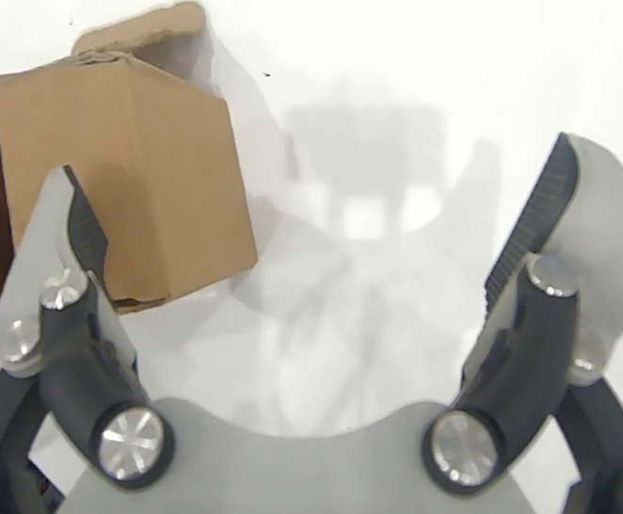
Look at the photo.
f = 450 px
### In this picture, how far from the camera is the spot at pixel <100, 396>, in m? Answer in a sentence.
From where the picture was taken, the spot at pixel <100, 396> is about 0.074 m away.

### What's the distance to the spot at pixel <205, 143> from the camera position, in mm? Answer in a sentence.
From the viewpoint of this photo, the spot at pixel <205, 143> is 181 mm away.

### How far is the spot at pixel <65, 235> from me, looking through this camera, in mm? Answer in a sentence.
The depth of the spot at pixel <65, 235> is 93 mm.

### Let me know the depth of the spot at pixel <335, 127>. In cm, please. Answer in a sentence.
The spot at pixel <335, 127> sits 20.1 cm from the camera.

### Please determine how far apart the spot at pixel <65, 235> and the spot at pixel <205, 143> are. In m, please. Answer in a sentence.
From the spot at pixel <65, 235> to the spot at pixel <205, 143> it is 0.098 m.

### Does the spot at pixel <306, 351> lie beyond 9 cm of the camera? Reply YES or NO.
YES

